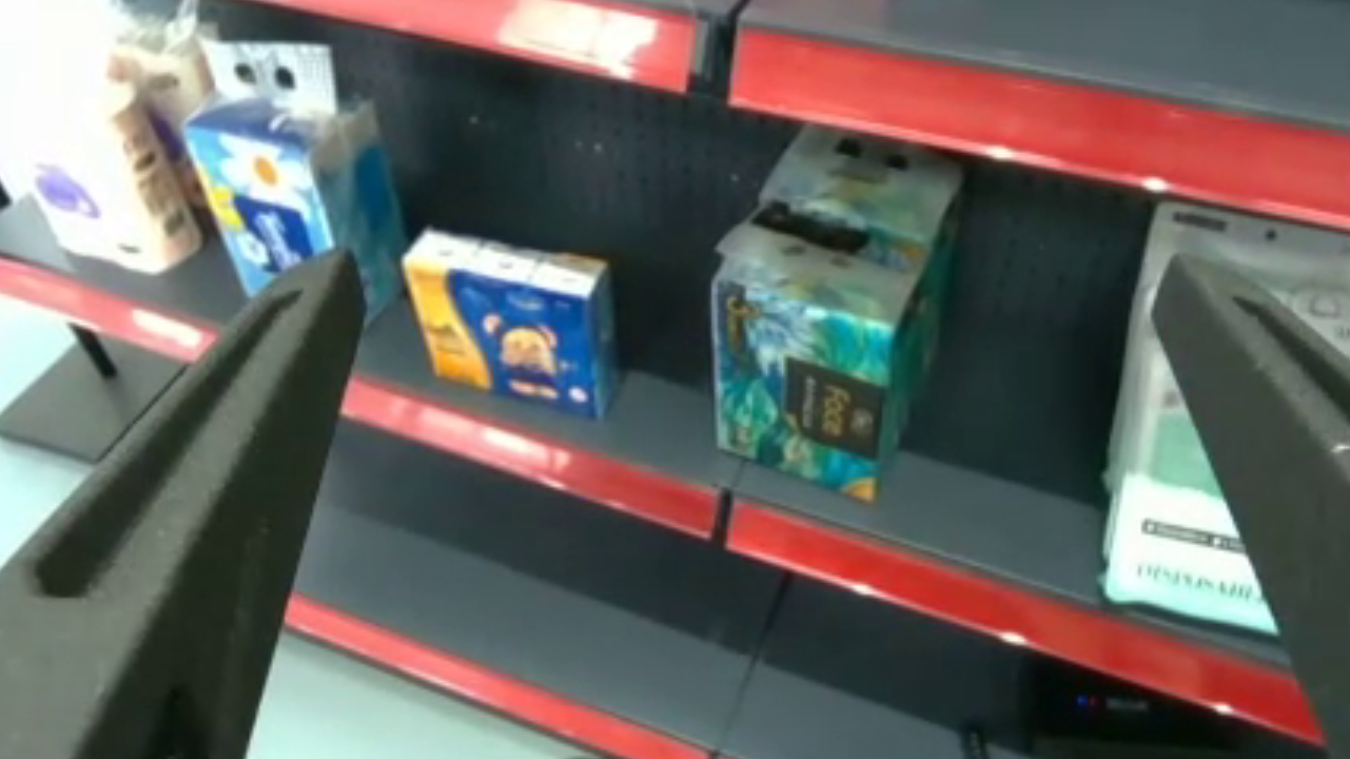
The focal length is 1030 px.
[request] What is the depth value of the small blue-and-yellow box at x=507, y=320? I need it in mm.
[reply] 802 mm.
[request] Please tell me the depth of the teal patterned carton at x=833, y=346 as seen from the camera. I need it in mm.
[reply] 699 mm.
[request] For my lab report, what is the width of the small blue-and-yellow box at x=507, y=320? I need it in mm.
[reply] 160 mm.
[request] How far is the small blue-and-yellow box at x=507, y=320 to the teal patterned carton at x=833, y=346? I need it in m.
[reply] 0.261 m.
